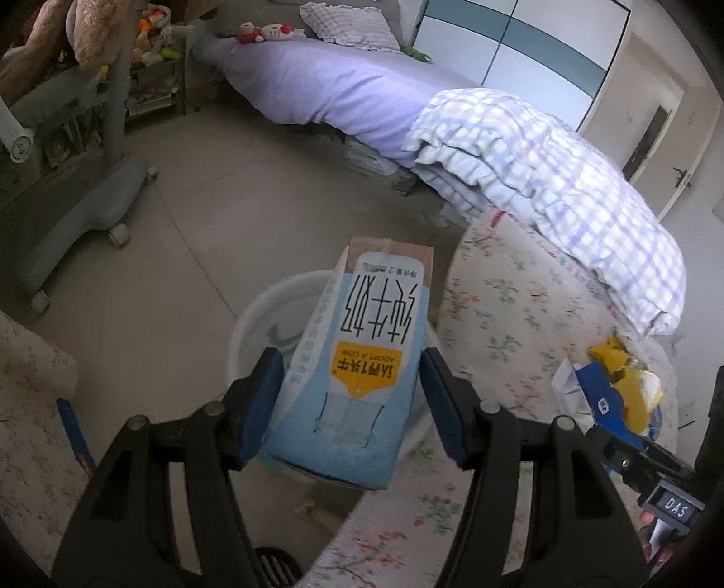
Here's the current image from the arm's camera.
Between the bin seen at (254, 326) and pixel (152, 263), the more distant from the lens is pixel (152, 263).
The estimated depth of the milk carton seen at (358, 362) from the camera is 10.7 cm.
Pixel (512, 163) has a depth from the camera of 39.4 cm.
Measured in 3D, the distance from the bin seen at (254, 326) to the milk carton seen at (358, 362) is 15.8 cm.
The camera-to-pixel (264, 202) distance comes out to 75.9 cm.
